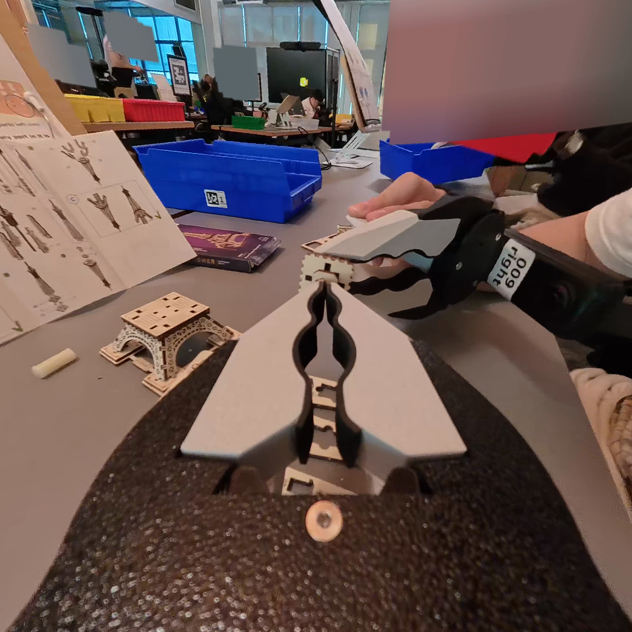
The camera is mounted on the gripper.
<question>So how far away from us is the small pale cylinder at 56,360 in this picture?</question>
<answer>Its depth is about 23.5 centimeters.</answer>
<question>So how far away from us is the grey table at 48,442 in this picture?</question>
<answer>Its depth is about 18.9 centimeters.</answer>
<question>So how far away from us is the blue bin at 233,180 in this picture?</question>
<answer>Its depth is about 51.7 centimeters.</answer>
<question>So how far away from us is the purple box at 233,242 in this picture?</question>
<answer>Its depth is about 41.7 centimeters.</answer>
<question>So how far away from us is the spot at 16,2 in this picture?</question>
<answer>Its depth is about 447.9 centimeters.</answer>
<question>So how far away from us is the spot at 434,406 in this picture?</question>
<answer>Its depth is about 7.4 centimeters.</answer>
